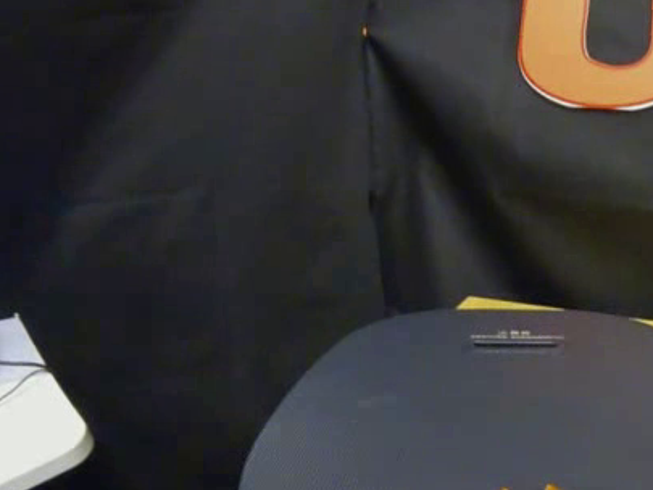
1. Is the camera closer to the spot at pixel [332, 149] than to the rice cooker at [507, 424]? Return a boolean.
false
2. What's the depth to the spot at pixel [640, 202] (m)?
0.59 m
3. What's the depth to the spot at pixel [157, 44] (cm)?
74 cm
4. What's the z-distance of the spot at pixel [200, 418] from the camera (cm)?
90 cm
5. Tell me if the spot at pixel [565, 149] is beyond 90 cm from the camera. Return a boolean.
false
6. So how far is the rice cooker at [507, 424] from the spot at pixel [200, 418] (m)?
0.83 m
